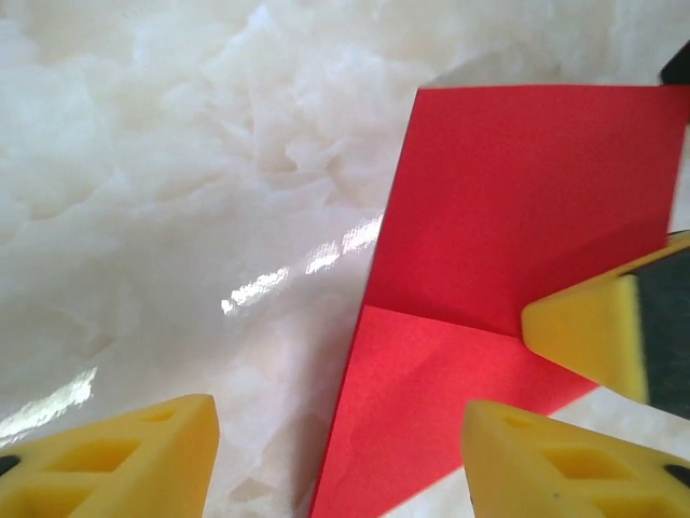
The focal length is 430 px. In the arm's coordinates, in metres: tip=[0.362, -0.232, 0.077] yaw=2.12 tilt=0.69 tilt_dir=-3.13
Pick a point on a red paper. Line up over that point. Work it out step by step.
Red paper: at (530, 189)
Spot straight below the gripper: (271, 378)
Error right in the image ≈ 0.082 m
Error up in the image ≈ 0.068 m
Image right, in the arm's axes = (cos(yaw), sin(yaw)) = (cos(2.12), sin(2.12)) = (-0.522, 0.853)
Image up, in the arm's axes = (-sin(yaw), cos(yaw)) = (-0.853, -0.522)
Move = error right × image right + error up × image up = 0.082 × (-0.522, 0.853) + 0.068 × (-0.853, -0.522) = (-0.101, 0.034) m
Goal = tip + move = (0.362, -0.232) + (-0.101, 0.034) = (0.261, -0.198) m
Distance to move = √((-0.101)² + 0.034²) = 0.107 m
Lined up to begin with (within 0.02 m)? 0.107 ≥ 0.02, so no
